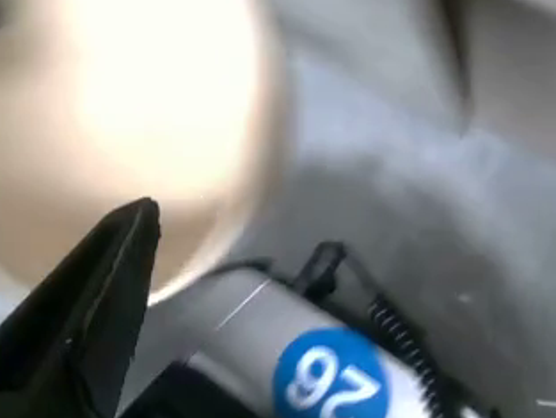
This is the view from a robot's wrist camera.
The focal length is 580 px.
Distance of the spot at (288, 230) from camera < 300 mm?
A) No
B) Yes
A)

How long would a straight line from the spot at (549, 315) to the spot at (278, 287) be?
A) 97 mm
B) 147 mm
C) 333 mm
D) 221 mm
C)

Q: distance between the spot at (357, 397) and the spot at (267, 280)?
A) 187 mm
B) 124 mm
B)

